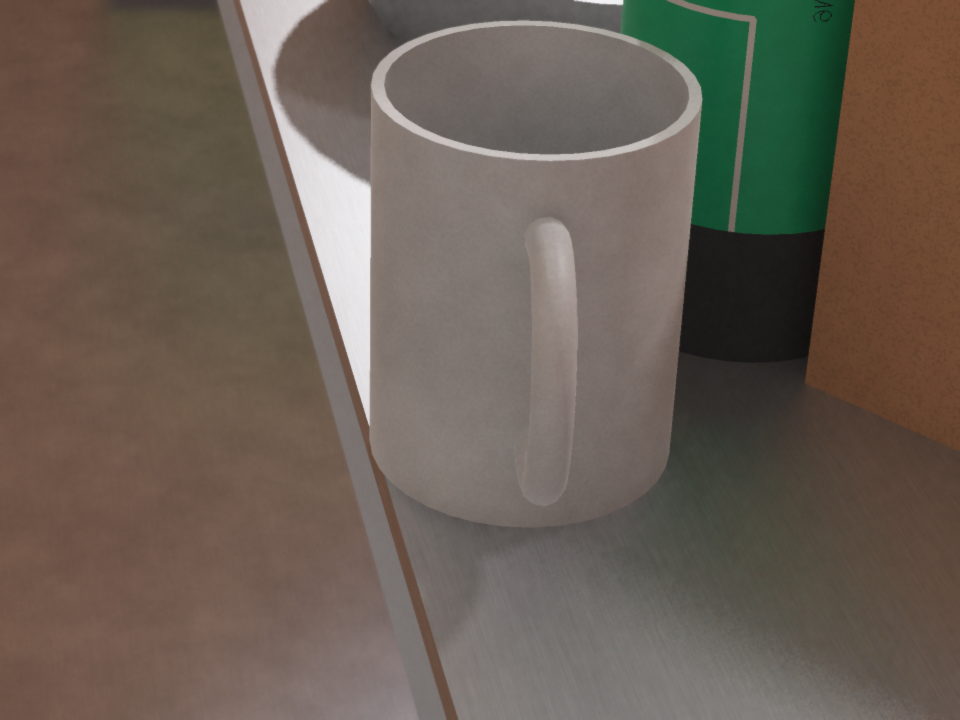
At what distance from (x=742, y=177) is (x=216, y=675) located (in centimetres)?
100.1

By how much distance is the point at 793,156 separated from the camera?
55.8cm

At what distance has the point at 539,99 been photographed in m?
0.544

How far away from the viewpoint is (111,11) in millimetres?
2470

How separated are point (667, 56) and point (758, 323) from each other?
0.312 ft

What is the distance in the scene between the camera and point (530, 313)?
491mm

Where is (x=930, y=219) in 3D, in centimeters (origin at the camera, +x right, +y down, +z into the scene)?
(11.2, -3.5, 53.5)

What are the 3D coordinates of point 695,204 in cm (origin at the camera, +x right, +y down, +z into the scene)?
(5.7, -4.1, 57.0)

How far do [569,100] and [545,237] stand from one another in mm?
86

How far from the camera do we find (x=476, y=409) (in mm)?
507

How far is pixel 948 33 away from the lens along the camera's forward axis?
0.511 m

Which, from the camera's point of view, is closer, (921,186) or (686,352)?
(921,186)

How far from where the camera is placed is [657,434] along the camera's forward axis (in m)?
0.532

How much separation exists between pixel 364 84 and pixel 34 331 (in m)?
1.189

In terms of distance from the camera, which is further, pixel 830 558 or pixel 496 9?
pixel 496 9

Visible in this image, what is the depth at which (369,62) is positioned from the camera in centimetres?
75.2

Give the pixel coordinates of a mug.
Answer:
[513, 230]
